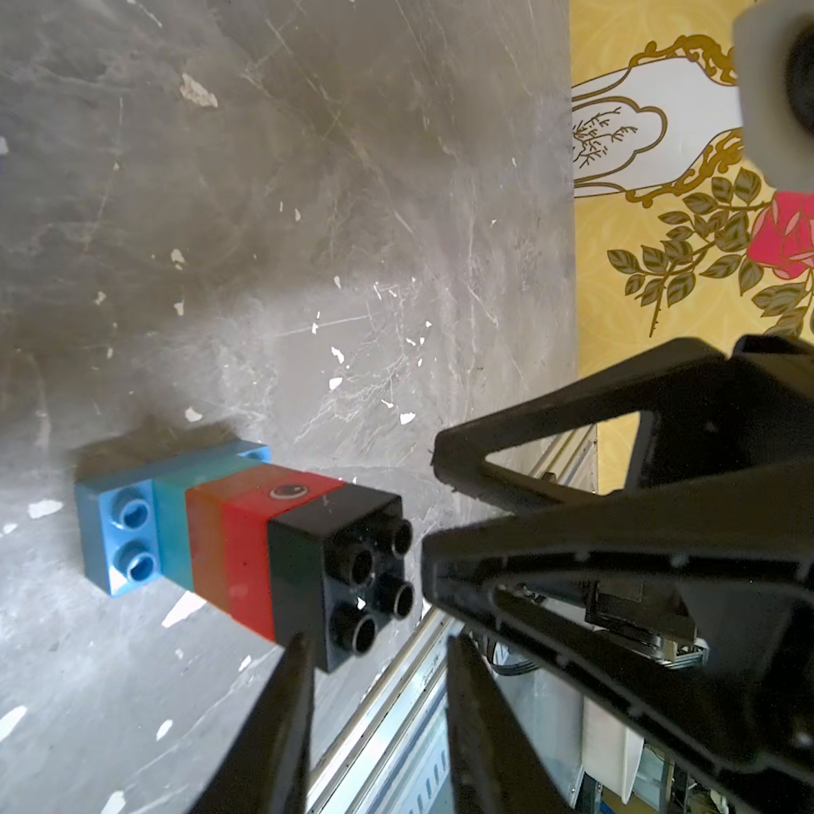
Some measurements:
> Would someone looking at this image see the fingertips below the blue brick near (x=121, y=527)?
yes
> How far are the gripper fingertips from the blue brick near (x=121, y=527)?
roughly 8.9cm
